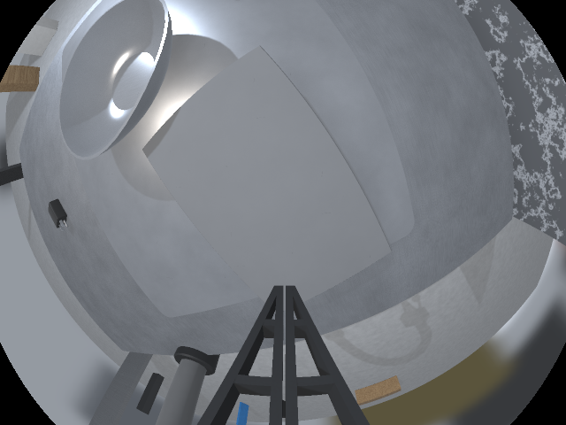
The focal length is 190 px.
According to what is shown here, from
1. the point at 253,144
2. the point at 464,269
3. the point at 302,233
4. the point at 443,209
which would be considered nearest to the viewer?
the point at 253,144

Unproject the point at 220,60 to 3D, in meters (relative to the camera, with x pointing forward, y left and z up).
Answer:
(0.140, 0.060, 0.147)

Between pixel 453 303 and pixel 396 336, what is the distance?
59.9 cm

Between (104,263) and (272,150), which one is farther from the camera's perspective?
(104,263)

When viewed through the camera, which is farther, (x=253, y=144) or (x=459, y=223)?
(x=459, y=223)

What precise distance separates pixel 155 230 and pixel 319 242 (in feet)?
0.623

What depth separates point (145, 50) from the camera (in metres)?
0.125

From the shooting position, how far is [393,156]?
0.543ft

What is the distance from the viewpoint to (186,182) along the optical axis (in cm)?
13.9

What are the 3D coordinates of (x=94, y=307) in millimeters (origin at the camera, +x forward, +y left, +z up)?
(283, 486, -245)

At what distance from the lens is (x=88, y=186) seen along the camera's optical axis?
0.598 feet

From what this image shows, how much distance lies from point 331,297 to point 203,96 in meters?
0.248

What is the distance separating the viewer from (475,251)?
20.0cm

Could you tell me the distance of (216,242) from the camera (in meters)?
0.155

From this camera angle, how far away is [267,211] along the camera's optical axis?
14.5cm

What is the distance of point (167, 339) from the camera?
278 mm

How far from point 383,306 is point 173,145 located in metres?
0.312
